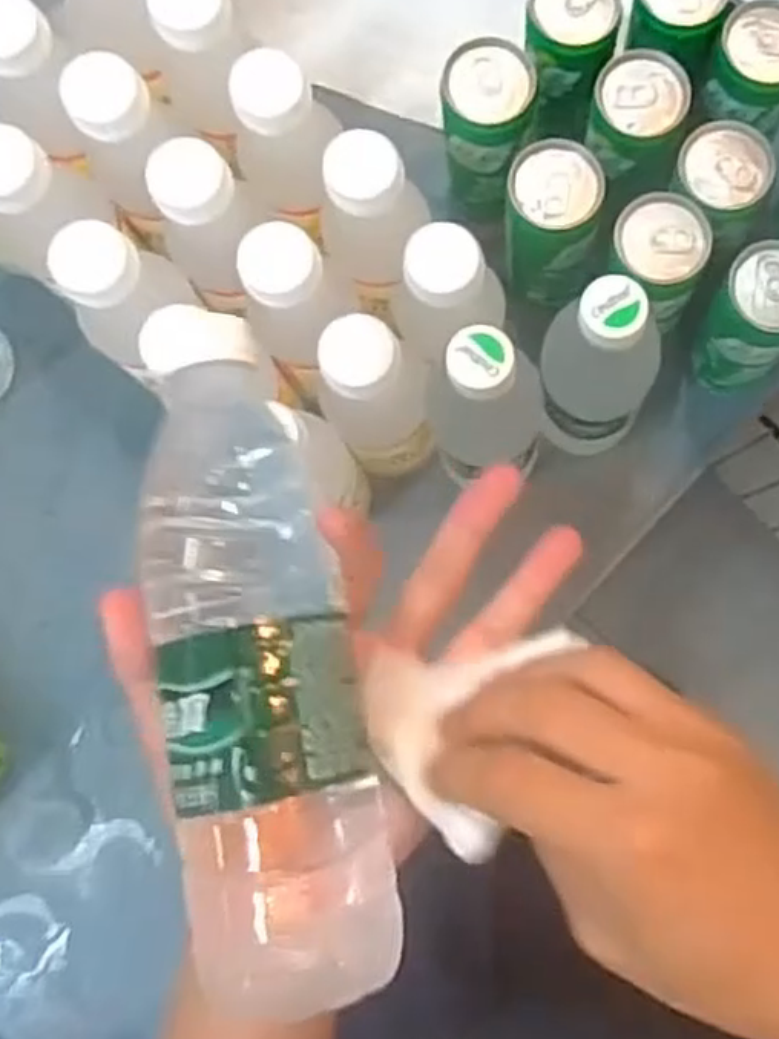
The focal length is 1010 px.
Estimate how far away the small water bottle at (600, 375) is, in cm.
58.2
